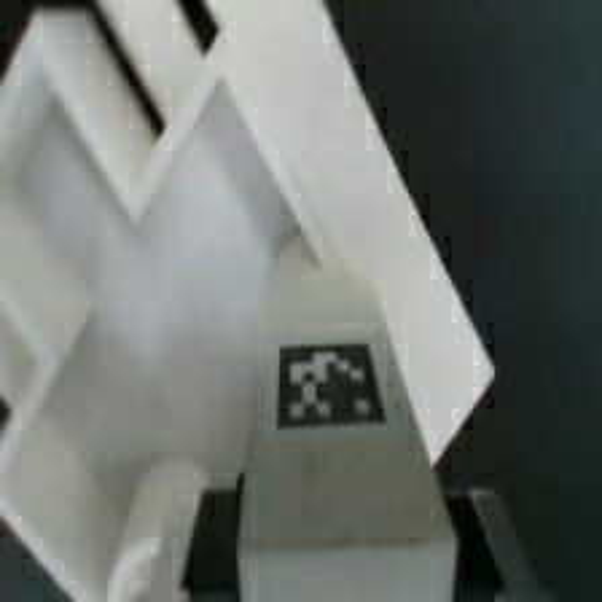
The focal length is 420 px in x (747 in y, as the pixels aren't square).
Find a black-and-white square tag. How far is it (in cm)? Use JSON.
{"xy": [318, 385], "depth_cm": 8.0}
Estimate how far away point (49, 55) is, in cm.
10.2
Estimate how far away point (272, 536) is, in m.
0.060
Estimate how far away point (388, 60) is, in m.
0.132
